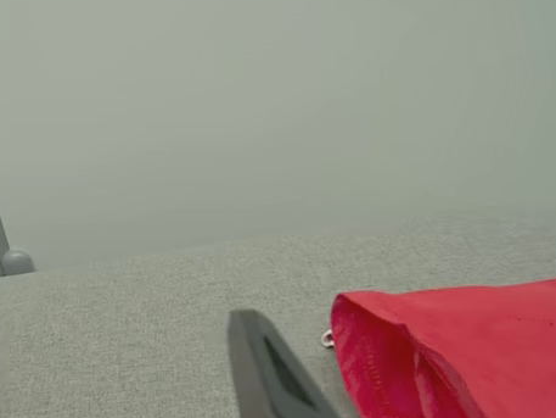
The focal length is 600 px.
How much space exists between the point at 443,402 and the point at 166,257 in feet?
0.81

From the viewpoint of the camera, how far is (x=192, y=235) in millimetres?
794

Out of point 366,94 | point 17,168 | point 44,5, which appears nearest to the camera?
point 44,5

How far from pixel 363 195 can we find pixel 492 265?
1.317 feet

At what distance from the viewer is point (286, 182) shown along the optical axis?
0.79m

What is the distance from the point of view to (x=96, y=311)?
0.38 m

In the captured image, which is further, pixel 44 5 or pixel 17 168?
pixel 17 168

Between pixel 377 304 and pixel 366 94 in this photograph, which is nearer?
pixel 377 304

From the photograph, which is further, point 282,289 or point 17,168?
point 17,168

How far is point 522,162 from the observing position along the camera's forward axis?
0.86 m

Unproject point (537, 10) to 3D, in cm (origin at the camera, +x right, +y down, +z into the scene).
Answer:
(26.4, -20.8, 77.9)

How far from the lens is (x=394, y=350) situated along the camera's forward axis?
0.963ft

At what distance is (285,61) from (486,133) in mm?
261

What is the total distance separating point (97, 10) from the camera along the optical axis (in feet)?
2.15

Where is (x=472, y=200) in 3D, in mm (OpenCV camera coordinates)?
(231, -6, 862)

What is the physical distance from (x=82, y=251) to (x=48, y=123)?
176mm

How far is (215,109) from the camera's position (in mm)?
732

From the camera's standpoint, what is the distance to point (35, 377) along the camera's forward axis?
0.32 m

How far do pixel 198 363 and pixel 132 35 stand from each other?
18.04 inches

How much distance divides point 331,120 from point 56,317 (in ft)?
1.56

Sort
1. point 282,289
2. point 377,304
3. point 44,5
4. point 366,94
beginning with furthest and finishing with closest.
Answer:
point 366,94
point 44,5
point 282,289
point 377,304

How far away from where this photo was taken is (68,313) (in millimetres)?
379

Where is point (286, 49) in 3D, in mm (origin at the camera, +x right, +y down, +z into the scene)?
(5, -175, 726)
